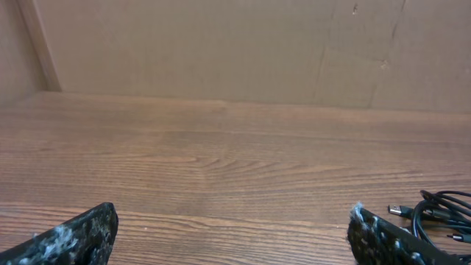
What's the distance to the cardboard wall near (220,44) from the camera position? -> 55.7cm
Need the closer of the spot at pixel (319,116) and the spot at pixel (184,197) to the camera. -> The spot at pixel (184,197)
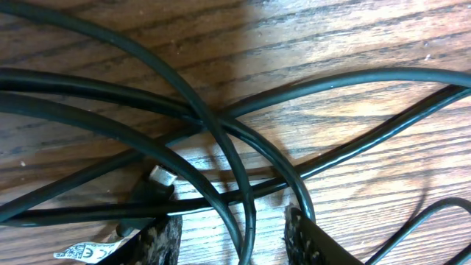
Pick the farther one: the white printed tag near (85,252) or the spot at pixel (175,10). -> The white printed tag near (85,252)
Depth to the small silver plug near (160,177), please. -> 8.2cm
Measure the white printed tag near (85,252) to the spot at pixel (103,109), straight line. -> 6.4cm
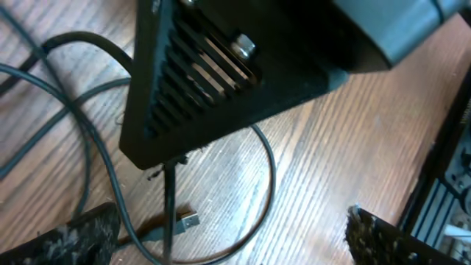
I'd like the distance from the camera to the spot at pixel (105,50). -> 16.7cm
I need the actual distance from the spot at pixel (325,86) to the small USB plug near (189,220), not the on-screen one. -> 16.6cm
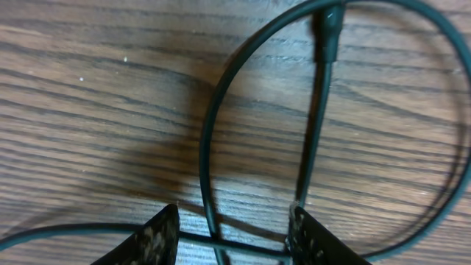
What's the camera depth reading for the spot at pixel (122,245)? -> 6.1cm
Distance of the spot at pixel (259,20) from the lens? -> 9.2cm
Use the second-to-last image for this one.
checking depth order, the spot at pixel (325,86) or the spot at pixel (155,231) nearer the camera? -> The spot at pixel (325,86)
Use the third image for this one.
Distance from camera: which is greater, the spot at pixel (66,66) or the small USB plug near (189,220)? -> The small USB plug near (189,220)
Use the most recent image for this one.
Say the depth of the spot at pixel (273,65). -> 9.6cm
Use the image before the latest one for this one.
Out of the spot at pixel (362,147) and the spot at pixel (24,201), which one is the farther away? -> The spot at pixel (362,147)
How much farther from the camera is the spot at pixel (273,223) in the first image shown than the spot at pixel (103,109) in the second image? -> 22.4cm
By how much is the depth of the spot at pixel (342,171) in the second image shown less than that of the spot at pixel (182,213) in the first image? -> 20.7cm
